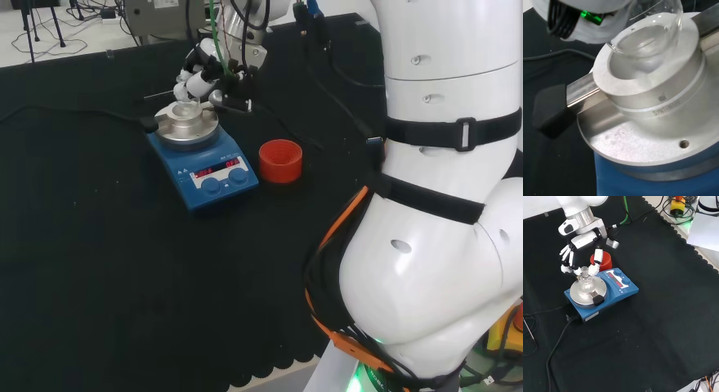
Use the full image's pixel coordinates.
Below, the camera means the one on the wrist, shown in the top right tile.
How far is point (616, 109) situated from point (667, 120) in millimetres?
42

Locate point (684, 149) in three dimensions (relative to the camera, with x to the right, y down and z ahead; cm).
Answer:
(3.7, 3.0, 14.7)

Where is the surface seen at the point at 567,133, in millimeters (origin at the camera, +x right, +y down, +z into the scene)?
(-74, 49, 339)

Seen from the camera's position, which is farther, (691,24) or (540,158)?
(540,158)

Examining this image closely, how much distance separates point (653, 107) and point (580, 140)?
0.179 metres

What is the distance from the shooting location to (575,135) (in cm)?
32.9

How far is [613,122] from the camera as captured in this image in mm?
184

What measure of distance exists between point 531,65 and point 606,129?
37.8 cm

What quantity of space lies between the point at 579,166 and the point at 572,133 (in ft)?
0.173

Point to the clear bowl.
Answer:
(650,30)

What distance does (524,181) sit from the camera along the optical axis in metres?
0.322

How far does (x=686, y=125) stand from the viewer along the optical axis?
0.156 m

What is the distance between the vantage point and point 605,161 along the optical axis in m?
0.209

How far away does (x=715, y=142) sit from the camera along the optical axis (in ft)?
0.466

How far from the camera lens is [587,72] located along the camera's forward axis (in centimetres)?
40.4

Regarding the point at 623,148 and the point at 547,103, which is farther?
the point at 547,103

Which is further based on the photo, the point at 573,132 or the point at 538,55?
the point at 538,55

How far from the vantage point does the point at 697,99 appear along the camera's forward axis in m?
0.163
